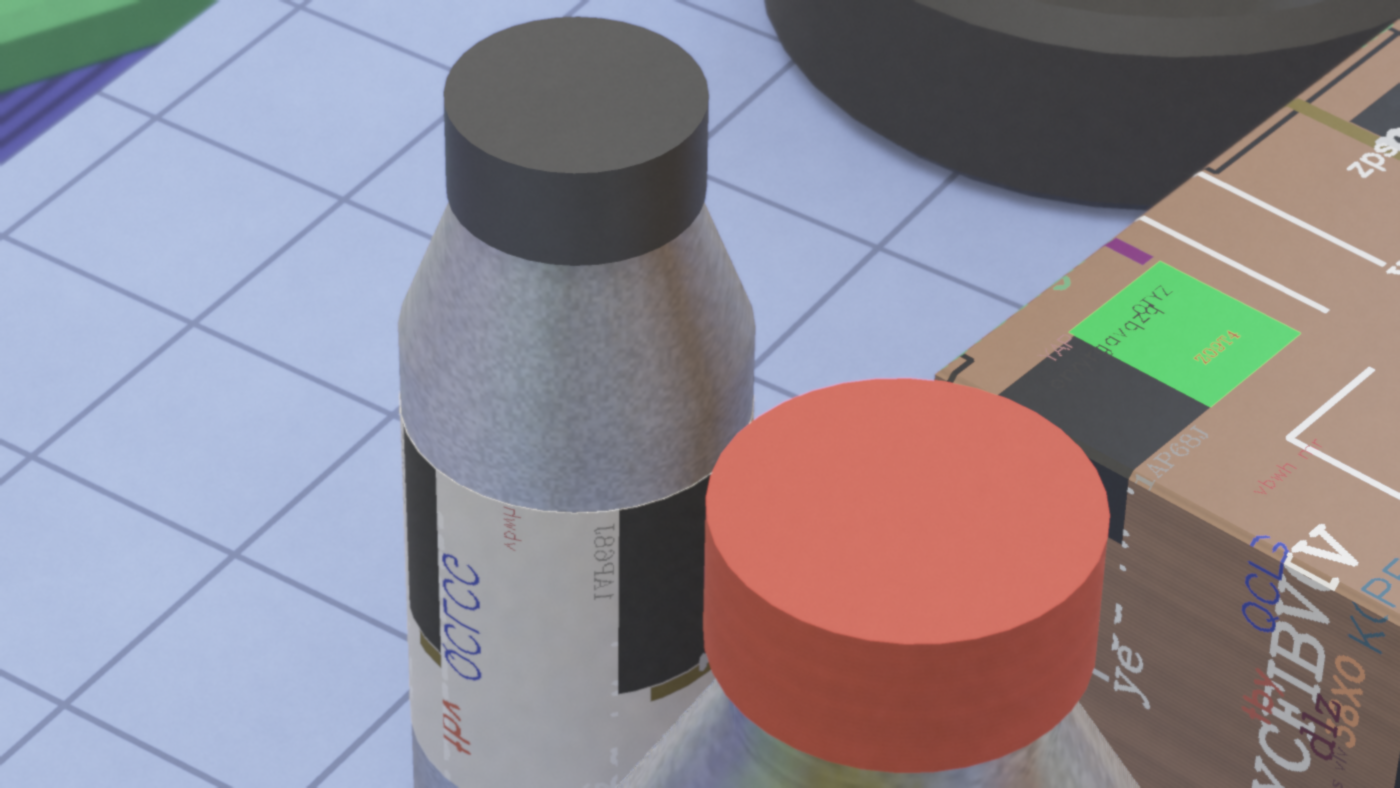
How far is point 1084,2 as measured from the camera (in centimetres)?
66.0

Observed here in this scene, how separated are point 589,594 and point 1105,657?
0.067m

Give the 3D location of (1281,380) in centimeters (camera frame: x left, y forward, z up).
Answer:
(-6.3, 49.6, 0.1)

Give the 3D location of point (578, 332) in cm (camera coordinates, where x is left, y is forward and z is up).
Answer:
(1.4, 51.6, 0.7)

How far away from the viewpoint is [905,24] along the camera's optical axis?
2.200 feet

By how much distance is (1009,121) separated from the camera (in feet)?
2.199

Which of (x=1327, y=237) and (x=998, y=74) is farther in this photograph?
(x=998, y=74)

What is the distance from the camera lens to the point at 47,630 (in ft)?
1.988

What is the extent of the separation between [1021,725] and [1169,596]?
154 mm

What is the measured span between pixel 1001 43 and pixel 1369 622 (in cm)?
20.8

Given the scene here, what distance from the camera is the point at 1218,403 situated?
0.493m

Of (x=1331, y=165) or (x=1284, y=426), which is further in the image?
(x=1331, y=165)

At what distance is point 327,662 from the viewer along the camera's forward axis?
0.602 meters

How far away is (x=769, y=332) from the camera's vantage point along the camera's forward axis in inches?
25.85

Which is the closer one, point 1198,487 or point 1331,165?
point 1198,487

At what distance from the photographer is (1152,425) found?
49.0 cm

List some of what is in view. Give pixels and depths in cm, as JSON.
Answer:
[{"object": "bottle", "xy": [565, 409], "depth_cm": 51.9}]

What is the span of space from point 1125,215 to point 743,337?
16.0 cm
